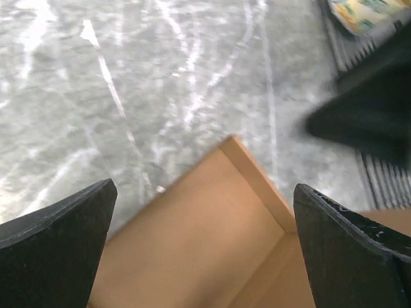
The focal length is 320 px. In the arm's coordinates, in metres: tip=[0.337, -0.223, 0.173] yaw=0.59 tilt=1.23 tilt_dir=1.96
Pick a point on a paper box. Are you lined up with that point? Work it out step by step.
Paper box: pixel (193, 257)
Spot straight below the gripper: (122, 216)
Error right in the picture ≈ 0.070 m
Error up in the picture ≈ -0.034 m
Picture right, in the arm's axes = (cos(yaw), sin(yaw)) = (cos(0.59), sin(0.59)) = (0.831, 0.556)
Picture up, in the arm's axes = (-sin(yaw), cos(yaw)) = (-0.556, 0.831)
Move = error right · picture right + error up · picture up = 0.070 · (0.831, 0.556) + (-0.034) · (-0.556, 0.831) = (0.077, 0.011) m
New position = tip + move = (0.337, -0.223) + (0.077, 0.011) = (0.414, -0.212) m
Length of the move = √(0.077² + 0.011²) = 0.078 m
Lined up (within 0.02 m)? 0.078 ≥ 0.02, so no
